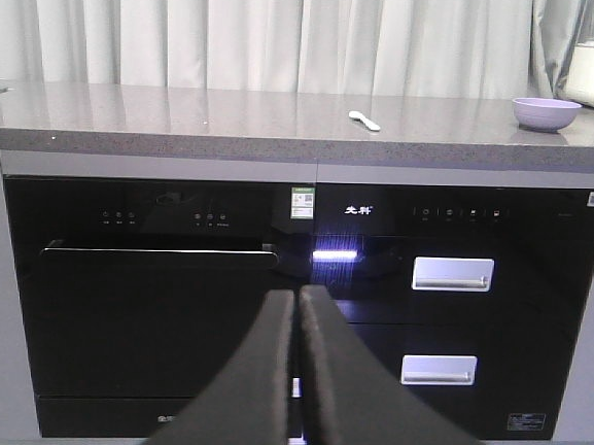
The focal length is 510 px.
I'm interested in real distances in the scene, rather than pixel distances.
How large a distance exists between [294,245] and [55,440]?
730 millimetres

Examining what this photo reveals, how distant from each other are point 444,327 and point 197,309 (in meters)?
0.501

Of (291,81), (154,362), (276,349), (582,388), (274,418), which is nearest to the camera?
(274,418)

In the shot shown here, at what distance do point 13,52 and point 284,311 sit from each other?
5.602 ft

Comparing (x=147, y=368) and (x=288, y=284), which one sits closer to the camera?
(x=288, y=284)

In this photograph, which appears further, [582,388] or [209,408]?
[582,388]

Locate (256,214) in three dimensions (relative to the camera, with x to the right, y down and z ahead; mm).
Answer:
(-76, -14, 962)

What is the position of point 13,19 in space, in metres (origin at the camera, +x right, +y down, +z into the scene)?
(-0.823, -0.592, 1.468)

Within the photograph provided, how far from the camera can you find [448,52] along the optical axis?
56.37 inches

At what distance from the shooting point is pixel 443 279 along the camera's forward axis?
1019 millimetres

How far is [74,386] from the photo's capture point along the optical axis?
44.37 inches

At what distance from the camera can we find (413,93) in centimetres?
148.0

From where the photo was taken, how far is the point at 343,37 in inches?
55.37

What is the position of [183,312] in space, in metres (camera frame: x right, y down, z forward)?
(-0.224, 0.178, 1.030)

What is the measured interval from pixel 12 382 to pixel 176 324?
0.378 metres

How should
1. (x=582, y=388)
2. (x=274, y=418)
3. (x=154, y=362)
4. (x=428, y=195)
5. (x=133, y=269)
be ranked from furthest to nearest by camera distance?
(x=582, y=388)
(x=154, y=362)
(x=133, y=269)
(x=428, y=195)
(x=274, y=418)

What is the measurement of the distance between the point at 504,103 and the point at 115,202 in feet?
3.486

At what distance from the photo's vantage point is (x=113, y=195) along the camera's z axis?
0.975 meters

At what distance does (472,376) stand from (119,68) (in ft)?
3.955

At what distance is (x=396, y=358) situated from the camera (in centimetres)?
110.5

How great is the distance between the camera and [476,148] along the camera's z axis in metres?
0.908

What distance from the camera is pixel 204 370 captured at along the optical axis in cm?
108.7

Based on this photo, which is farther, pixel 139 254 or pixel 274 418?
pixel 139 254
